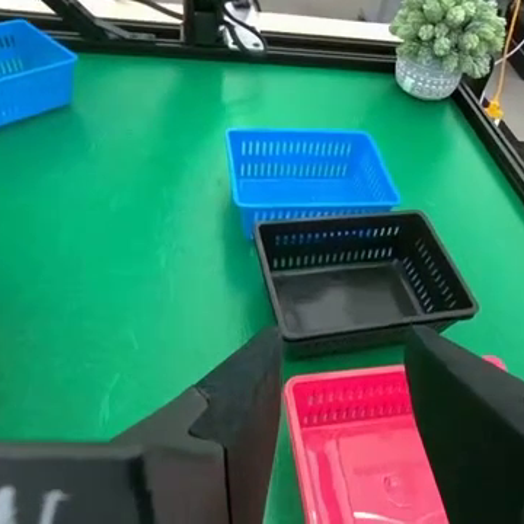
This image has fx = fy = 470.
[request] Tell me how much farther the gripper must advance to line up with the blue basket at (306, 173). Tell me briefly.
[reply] Looks like 40.5cm.
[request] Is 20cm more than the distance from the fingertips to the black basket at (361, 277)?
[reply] no
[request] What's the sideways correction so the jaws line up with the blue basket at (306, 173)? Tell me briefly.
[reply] For the blue basket at (306, 173): 0.2cm left.
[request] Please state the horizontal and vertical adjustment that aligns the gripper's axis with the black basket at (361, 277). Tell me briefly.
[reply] It's 4.6cm right and 10.1cm down.
